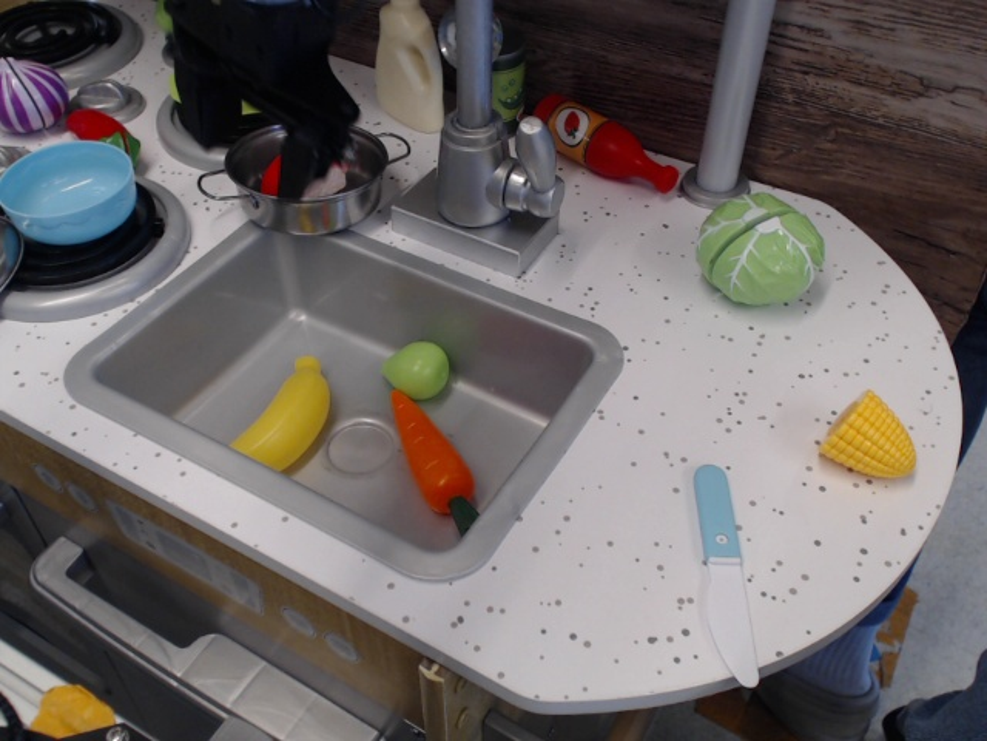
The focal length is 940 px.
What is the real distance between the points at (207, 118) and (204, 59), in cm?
3.5
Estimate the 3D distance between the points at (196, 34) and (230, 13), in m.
0.04
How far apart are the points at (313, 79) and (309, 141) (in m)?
0.03
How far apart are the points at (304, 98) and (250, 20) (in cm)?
3.6
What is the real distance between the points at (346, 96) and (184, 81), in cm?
8.1
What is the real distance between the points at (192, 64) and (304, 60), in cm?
5.2
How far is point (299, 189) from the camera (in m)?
0.43
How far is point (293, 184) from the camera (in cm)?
43.3
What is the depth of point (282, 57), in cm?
39.5
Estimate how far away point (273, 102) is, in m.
0.42
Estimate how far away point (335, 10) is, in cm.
40.9
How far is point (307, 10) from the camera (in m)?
0.39
